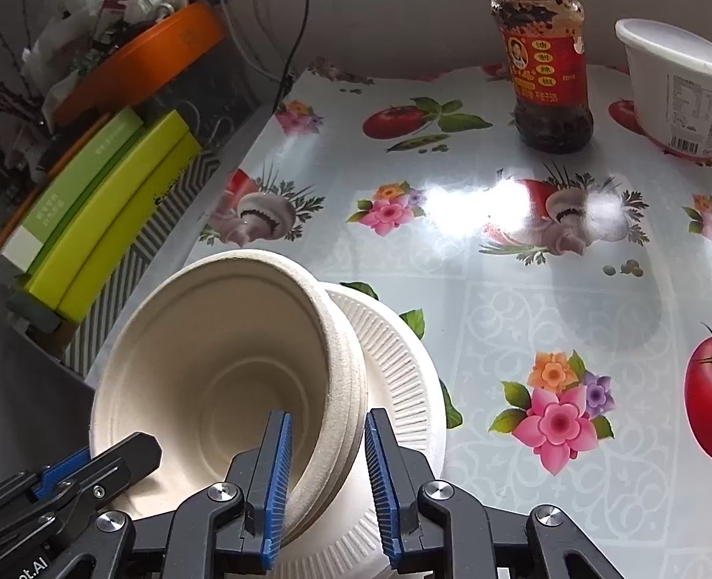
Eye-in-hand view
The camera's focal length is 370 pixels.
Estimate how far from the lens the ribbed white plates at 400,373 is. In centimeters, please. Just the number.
15.7
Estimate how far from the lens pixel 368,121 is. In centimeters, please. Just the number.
36.1
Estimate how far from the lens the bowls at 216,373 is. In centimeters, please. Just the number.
17.8
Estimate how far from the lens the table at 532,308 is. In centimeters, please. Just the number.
18.0
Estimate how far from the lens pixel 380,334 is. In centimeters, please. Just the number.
17.1
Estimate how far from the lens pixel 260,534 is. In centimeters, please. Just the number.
6.3
